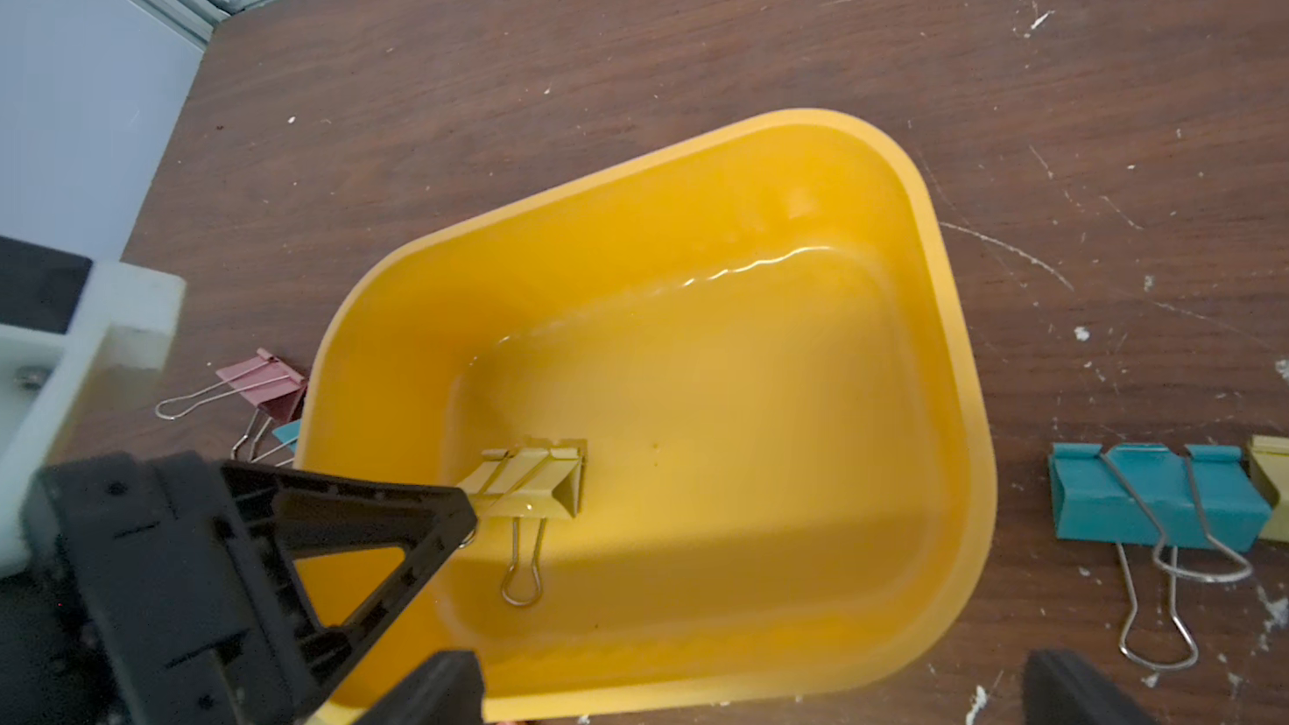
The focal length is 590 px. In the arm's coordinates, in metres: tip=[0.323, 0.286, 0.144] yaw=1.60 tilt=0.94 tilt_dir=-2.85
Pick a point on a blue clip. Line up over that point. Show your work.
Blue clip: pixel (1099, 483)
Where the gripper would land: (811, 669)
Error right in the image ≈ 0.083 m
Error up in the image ≈ 0.049 m
Image right, in the arm's axes = (cos(yaw), sin(yaw)) = (cos(1.60), sin(1.60)) = (-0.029, 1.000)
Image up, in the arm's axes = (-sin(yaw), cos(yaw)) = (-1.000, -0.029)
Move = error right × image right + error up × image up = 0.083 × (-0.029, 1.000) + 0.049 × (-1.000, -0.029) = (-0.051, 0.082) m
New position = tip + move = (0.323, 0.286) + (-0.051, 0.082) = (0.272, 0.368) m
Distance to move = √((-0.051)² + 0.082²) = 0.097 m
Lined up to begin with (within 0.02 m)? 0.097 ≥ 0.02, so no
